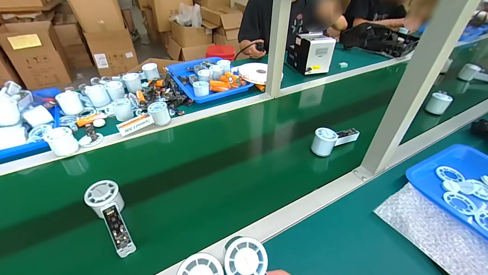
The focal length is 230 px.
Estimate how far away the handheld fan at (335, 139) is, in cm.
63.8
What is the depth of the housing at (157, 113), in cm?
71.6
